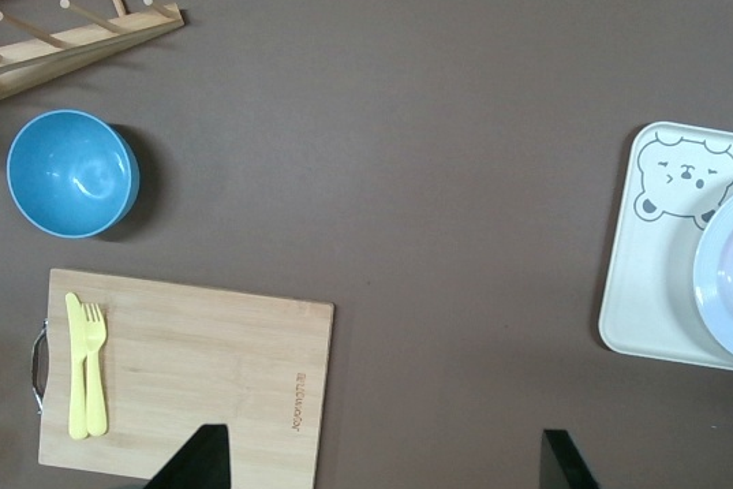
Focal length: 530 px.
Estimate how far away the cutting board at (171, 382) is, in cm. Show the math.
Actual span: about 32.6 cm
Endpoints: (49, 367), (322, 402)
Span in the image = sqrt((322 - 49)^2 + (402 - 367)^2) = 275 px
Depth = focal length * actual span / span in the image = 530 * 32.6 / 275 = 62.8 cm
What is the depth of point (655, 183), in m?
0.60
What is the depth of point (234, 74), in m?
0.60
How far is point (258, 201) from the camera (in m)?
0.61
